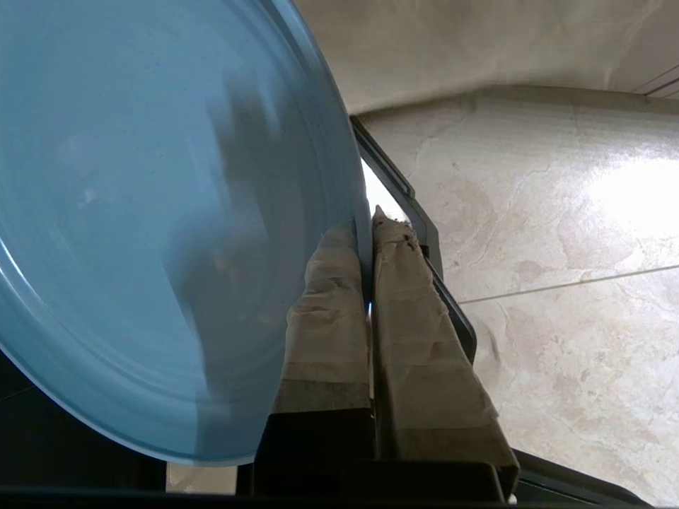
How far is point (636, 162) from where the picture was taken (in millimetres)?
554

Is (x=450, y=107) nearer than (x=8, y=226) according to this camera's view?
No

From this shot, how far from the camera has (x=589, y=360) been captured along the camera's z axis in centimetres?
61.3

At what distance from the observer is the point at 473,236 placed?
0.640 metres

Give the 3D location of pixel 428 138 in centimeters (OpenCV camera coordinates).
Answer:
(12.5, -16.2, 63.9)

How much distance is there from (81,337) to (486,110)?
1.837ft

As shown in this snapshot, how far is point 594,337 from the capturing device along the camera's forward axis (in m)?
0.606

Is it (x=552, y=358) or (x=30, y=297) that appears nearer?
(x=30, y=297)

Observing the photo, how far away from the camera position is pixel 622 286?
58.4 cm

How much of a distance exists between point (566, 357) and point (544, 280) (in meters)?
0.110

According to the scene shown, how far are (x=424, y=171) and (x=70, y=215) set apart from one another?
52.8 cm

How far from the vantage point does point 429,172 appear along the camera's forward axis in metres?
0.647

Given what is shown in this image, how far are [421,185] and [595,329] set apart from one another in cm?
30.1

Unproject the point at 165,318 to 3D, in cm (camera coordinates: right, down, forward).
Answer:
(-7.6, 2.8, 19.5)

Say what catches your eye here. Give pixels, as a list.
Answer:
- plate (105, 213)

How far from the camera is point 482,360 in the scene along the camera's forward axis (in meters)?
0.666

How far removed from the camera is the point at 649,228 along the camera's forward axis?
1.844ft
